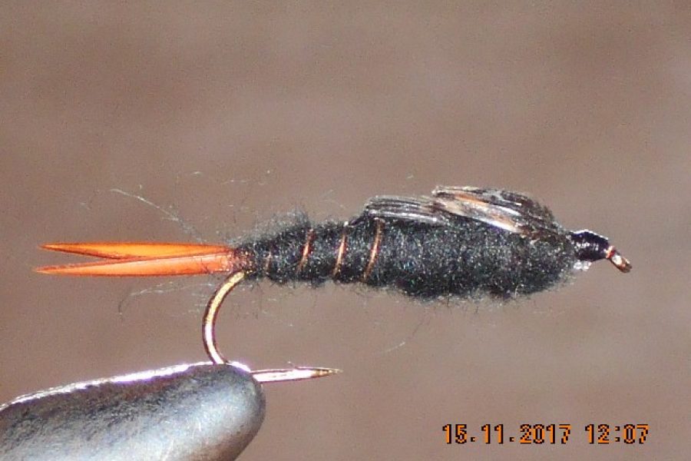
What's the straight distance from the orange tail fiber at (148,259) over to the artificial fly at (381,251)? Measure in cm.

Somewhere around 1.0 cm.

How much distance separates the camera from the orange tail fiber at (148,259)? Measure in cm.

It's about 4.3 cm away.

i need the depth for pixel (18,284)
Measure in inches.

That's 2.6 in.

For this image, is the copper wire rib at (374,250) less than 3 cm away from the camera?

No

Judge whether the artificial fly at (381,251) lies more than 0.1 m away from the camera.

No

